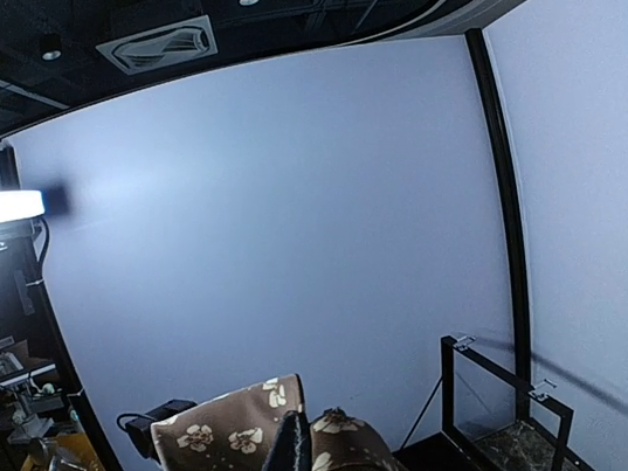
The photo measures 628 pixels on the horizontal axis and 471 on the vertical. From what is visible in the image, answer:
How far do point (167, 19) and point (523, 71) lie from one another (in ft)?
9.30

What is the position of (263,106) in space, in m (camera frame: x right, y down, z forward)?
(-0.093, -0.238, 0.713)

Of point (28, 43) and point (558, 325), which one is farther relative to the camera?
point (28, 43)

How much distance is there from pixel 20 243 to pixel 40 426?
0.74 m

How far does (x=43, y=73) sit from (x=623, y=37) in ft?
13.01

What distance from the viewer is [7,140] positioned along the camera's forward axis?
2.080ft

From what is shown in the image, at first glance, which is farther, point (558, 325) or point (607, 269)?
point (558, 325)

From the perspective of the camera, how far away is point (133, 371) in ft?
2.42

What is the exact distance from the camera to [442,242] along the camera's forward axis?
0.81m

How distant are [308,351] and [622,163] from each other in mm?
667

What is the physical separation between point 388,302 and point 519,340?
0.36 meters

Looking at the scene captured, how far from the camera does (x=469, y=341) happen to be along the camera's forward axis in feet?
2.37

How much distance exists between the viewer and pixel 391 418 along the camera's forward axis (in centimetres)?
84.0

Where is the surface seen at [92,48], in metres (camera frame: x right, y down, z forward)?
(-1.913, -1.604, 2.838)

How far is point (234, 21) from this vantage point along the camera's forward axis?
119.44 inches

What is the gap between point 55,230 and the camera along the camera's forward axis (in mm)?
680

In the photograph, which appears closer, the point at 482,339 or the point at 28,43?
the point at 482,339

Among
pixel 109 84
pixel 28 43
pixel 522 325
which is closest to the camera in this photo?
pixel 522 325

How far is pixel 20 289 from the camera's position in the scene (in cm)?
75.6

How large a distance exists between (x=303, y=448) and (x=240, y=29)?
3881 millimetres

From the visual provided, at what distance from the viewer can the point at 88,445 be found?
91.1 centimetres

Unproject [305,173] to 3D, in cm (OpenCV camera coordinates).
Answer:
(-1.5, -11.5, 74.0)

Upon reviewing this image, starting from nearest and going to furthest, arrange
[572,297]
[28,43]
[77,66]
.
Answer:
[572,297] < [28,43] < [77,66]
